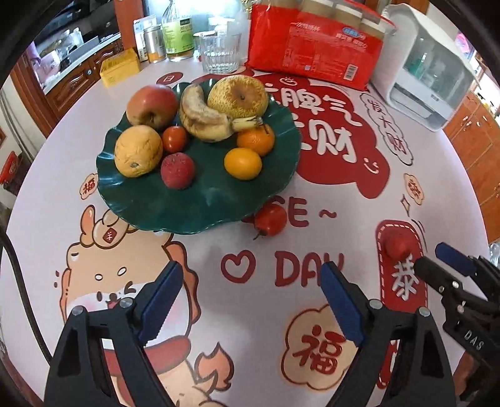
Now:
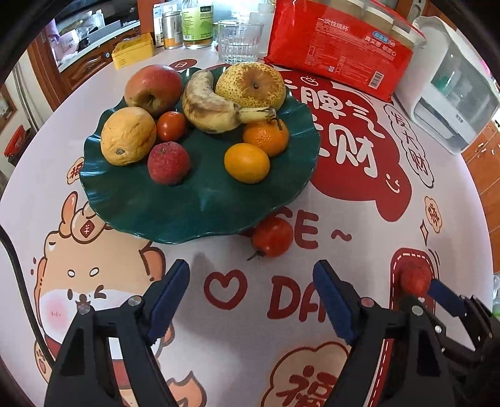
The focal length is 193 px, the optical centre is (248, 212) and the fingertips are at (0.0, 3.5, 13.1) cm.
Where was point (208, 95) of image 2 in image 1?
[203, 110]
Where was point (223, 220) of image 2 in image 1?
[229, 211]
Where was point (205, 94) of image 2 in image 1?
[201, 109]
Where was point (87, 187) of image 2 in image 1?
[107, 198]
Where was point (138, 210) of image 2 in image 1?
[158, 212]
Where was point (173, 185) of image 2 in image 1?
[184, 188]
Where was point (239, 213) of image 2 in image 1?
[241, 204]
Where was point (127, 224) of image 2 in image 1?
[151, 223]
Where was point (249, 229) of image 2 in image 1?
[250, 216]
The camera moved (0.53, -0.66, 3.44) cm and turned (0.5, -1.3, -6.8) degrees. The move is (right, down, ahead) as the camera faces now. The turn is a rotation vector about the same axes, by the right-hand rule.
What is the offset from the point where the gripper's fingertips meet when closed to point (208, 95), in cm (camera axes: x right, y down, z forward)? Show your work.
In image 1: (203, 110)
Lens distortion: too large to triangulate
Depth by eye ≈ 14.6 cm
Right of the camera ≈ -3.6 cm
Down from the camera ≈ -10.3 cm
From the fingertips = (right, down, depth) − fingertips = (-3.6, -10.3, 14.6) − (0.0, 3.5, 13.1) = (-3.6, -13.8, 1.5) cm
Would the fingertips close on that exact spot? no
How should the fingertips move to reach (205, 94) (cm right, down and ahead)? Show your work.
In image 1: (201, 109)
Lens distortion: large, but it mostly cancels out here
With the camera's turn undone = (201, 109) rotated by (-0.5, 1.3, 6.8) degrees = (218, 107)
Shift in x = 218 − 205 = 13 px
Pixels from centre = 218 − 248 = -30 px
Depth = (focal length × move right − pixels from centre × move ahead) ÷ shift = (193 × 0.53 − (-30) × 3.44) ÷ 13 = (102.29 − (-103.2)) ÷ 13 = 205.49 ÷ 13 = 15.8 cm
Right of the camera ≈ -4.2 cm
Down from the camera ≈ -11.4 cm
From the fingertips = (right, down, depth) − fingertips = (-4.2, -11.4, 15.8) − (0.0, 3.5, 13.1) = (-4.2, -14.9, 2.7) cm
Would the fingertips close on that exact spot? no
